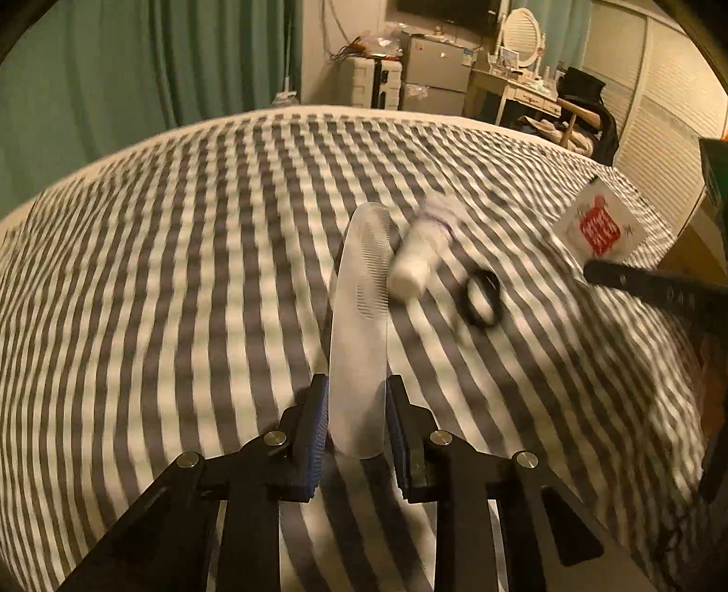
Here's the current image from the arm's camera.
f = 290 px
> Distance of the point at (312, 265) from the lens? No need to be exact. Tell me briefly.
About 16 centimeters from the camera.
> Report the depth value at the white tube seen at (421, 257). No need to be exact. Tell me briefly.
The depth is 16 centimeters.
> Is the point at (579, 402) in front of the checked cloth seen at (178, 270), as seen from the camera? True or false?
True.
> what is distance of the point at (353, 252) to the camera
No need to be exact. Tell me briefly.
That's 16 centimeters.
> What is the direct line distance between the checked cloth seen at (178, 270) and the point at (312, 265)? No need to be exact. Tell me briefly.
Estimated: 8 centimeters.
